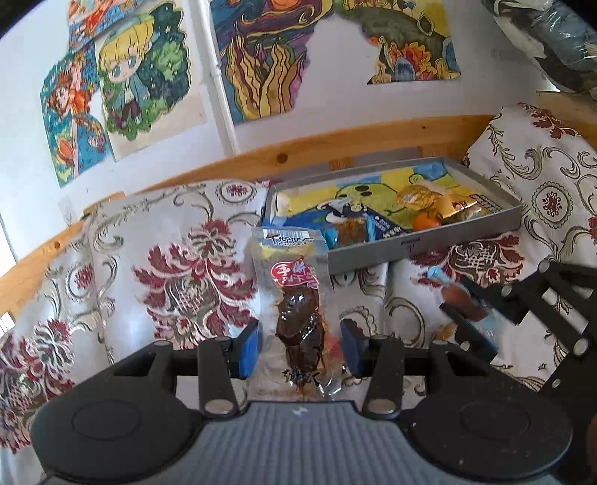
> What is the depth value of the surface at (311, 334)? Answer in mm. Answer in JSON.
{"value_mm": 133}
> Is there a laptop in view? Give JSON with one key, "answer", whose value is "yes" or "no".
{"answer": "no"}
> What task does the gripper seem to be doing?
Moving a packaged snack
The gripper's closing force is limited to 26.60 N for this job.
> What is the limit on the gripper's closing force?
The closing force is limited to 26.60 N.
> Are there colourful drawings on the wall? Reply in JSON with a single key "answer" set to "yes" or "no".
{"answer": "yes"}
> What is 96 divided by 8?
Twelve
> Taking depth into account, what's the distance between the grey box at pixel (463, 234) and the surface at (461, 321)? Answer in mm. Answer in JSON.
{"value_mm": 185}
